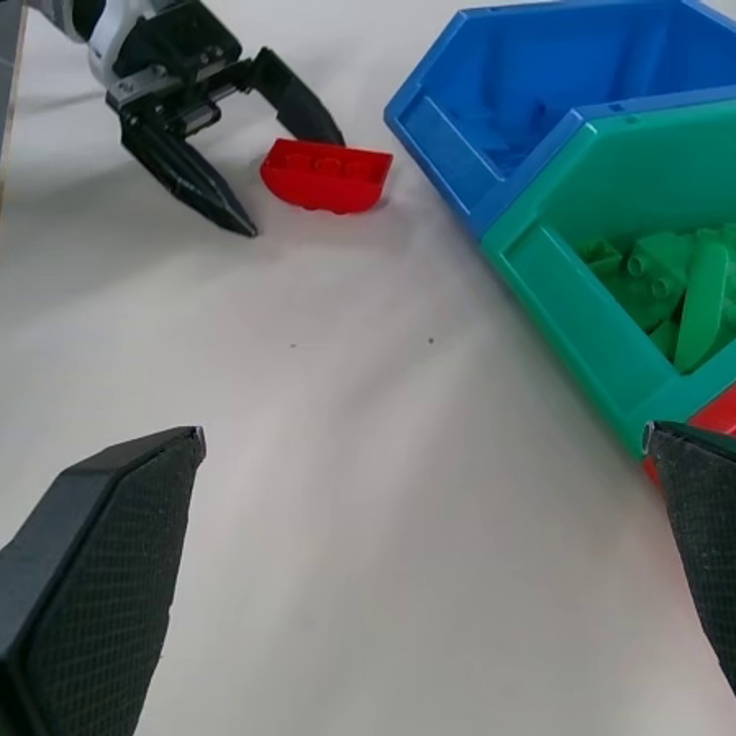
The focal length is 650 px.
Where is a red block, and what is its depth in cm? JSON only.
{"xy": [313, 176], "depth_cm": 32.0}
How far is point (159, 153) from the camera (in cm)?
31.0
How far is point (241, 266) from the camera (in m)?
0.313
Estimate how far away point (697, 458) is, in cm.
8.8
